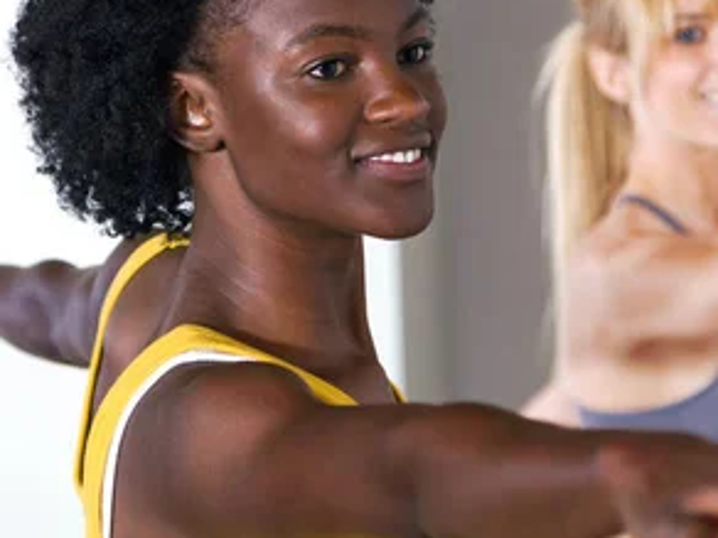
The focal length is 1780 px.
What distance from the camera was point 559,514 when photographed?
0.93 meters

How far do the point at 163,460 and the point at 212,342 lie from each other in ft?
0.41

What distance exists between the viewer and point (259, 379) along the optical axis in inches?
47.3

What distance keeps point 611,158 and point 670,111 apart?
0.46ft

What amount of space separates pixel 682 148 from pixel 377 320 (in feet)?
2.29

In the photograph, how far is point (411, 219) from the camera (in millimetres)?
1417

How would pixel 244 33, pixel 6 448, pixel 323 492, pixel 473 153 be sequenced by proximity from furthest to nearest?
pixel 473 153 > pixel 6 448 > pixel 244 33 > pixel 323 492

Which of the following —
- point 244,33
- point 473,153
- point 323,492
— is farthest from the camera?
point 473,153

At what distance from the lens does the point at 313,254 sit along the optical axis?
1498 millimetres

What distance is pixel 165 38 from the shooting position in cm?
148

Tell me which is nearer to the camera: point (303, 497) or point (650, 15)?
point (303, 497)

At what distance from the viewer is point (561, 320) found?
3373 mm

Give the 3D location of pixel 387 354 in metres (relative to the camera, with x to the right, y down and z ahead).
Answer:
(0.05, 0.15, 3.01)

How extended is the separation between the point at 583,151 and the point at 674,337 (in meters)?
0.40

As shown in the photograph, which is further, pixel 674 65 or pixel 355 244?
pixel 674 65

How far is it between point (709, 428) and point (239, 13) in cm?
192

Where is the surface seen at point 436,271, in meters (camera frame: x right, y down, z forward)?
(0.15, 0.00, 3.51)

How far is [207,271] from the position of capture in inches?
59.0

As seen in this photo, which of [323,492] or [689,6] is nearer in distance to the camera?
[323,492]

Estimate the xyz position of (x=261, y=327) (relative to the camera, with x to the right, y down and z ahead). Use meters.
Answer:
(-0.08, 0.05, 1.49)

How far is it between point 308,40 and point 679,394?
1924 mm

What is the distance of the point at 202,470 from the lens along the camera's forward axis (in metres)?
1.19

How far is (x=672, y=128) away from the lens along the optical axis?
3232mm
